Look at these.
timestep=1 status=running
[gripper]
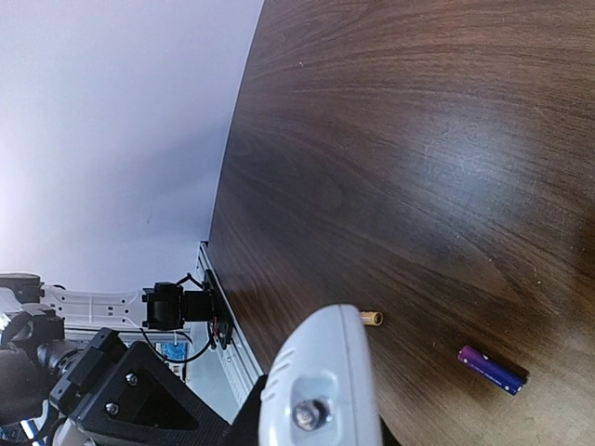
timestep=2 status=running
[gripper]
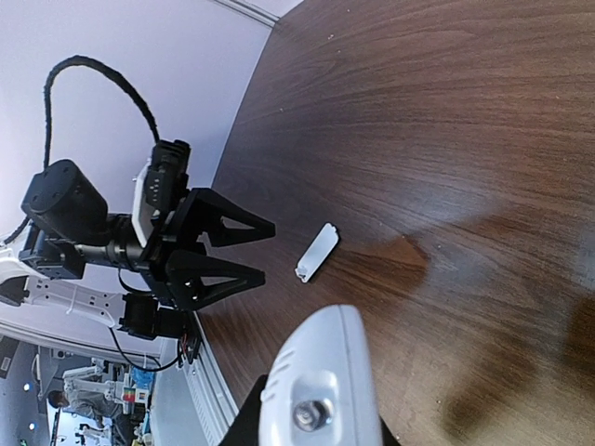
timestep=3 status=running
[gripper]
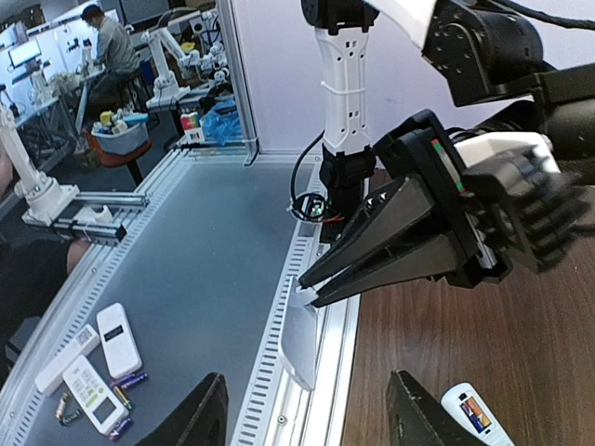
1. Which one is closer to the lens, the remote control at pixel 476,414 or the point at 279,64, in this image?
remote control at pixel 476,414
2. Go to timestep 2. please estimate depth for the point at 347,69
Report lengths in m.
0.348
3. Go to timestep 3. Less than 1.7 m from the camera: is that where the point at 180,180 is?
Yes
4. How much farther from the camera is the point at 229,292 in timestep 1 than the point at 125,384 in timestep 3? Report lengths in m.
0.186
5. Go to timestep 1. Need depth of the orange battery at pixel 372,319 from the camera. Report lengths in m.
0.224
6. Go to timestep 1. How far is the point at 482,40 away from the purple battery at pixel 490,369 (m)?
0.202
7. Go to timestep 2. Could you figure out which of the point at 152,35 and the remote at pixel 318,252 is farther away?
point at 152,35
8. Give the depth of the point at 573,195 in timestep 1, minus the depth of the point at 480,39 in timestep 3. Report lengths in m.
-0.033
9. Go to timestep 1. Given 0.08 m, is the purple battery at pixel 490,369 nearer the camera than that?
No
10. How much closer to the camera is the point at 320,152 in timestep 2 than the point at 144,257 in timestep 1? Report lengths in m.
0.357
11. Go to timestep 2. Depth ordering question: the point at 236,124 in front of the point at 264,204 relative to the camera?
No
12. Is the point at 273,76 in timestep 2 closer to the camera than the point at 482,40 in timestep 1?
No
